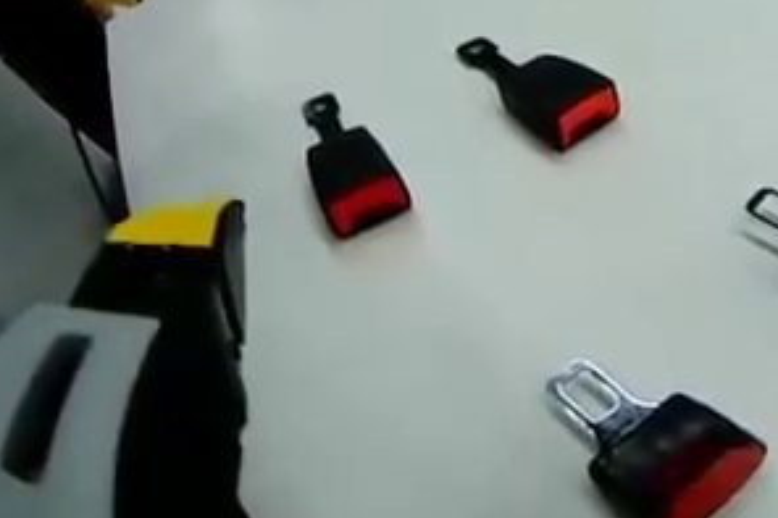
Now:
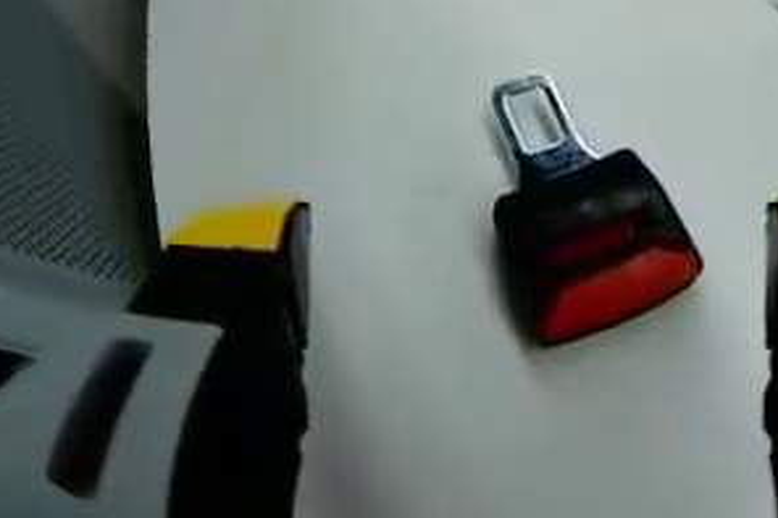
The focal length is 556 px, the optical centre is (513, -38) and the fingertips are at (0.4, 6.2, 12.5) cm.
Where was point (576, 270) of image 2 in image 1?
[672, 488]
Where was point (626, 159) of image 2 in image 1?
[679, 400]
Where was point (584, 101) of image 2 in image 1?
[622, 367]
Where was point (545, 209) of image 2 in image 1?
[630, 457]
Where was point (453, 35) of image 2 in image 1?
[481, 342]
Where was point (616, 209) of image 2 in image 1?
[685, 438]
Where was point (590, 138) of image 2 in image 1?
[640, 394]
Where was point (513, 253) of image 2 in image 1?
[617, 496]
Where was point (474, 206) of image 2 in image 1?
[573, 476]
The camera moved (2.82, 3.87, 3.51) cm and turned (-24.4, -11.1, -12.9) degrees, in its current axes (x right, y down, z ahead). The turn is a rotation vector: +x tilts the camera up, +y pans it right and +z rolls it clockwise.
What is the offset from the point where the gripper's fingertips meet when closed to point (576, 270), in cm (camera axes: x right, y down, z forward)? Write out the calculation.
Same point in image 1: (672, 488)
Lens distortion: large, but it mostly cancels out here
Corrected for the turn = (672, 488) rotated by (24.4, 11.1, 12.9) degrees = (663, 194)
Disparity in x = 663 − 576 = 87 px
Pixels from centre = 663 − 513 = 150 px
Depth = (focal length × move right − pixels from centre × move ahead) / disparity = (556 × 2.82 − 150 × 3.51) / 87 = (1567.92 − 526.5) / 87 = 1041.42 / 87 = 12.0 cm
Right of the camera ≈ 1.5 cm
Down from the camera ≈ 7.5 cm
From the fingertips = (right, down, depth) − fingertips = (1.5, 7.5, 12.0) − (0.4, 6.2, 12.5) = (1.1, 1.3, -0.5) cm
Would the fingertips close on that exact spot? maybe
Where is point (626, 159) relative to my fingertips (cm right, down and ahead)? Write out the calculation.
Same point in image 1: (679, 400)
Lens distortion: large, but it mostly cancels out here
Corrected for the turn = (679, 400) rotated by (24.4, 11.1, 12.9) degrees = (691, 144)
Disparity in x = 691 − 626 = 65 px
Pixels from centre = 691 − 513 = 178 px
Depth = (focal length × move right − pixels from centre × move ahead) / disparity = (556 × 2.82 − 178 × 3.51) / 65 = (1567.92 − 624.78) / 65 = 943.14 / 65 = 14.5 cm
Right of the camera ≈ 3.2 cm
Down from the camera ≈ 5.5 cm
From the fingertips = (right, down, depth) − fingertips = (3.2, 5.5, 14.5) − (0.4, 6.2, 12.5) = (2.8, -0.7, 2.0) cm
Would the fingertips close on that exact spot? no
